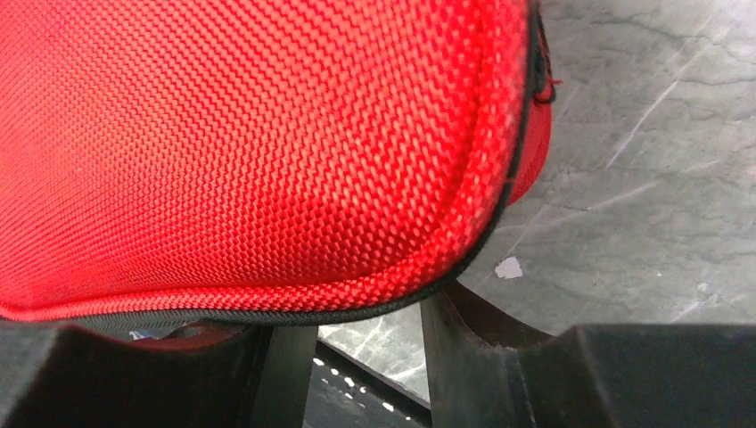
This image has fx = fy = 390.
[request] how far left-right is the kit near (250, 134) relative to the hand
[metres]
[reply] 0.018 metres to the left.
